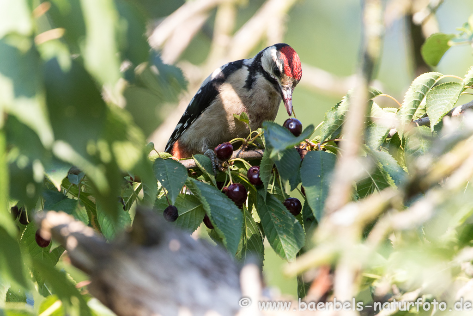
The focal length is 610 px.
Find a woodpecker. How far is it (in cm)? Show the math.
Pixel: (236, 98)
Endpoints: (166, 151), (298, 55)
Apparent span = sqrt((298 - 166)^2 + (151 - 55)^2) = 163 px
True span ≈ 13.0 cm
Depth = focal length * true span / apparent span = 610 * 13.0 / 163 = 48.7 cm
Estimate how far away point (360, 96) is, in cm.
21.1
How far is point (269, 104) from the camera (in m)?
0.485
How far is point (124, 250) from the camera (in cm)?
24.6
